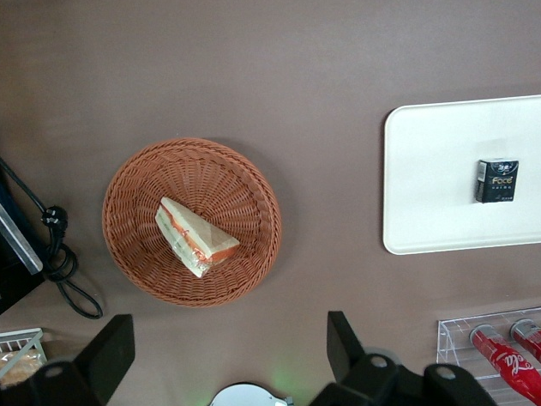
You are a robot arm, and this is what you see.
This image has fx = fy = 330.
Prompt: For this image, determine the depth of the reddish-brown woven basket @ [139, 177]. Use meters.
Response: The reddish-brown woven basket @ [139, 177] sits about 0.549 meters away.

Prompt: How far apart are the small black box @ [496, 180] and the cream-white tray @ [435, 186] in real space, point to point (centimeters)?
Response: It's about 9.6 centimeters.

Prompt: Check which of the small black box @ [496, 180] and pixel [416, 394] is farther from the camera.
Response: The small black box @ [496, 180], I'd say.

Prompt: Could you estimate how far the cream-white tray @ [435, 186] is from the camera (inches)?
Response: Somewhere near 23.0 inches.

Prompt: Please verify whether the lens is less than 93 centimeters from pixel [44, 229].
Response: Yes

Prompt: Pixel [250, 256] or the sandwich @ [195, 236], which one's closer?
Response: The sandwich @ [195, 236] is closer.

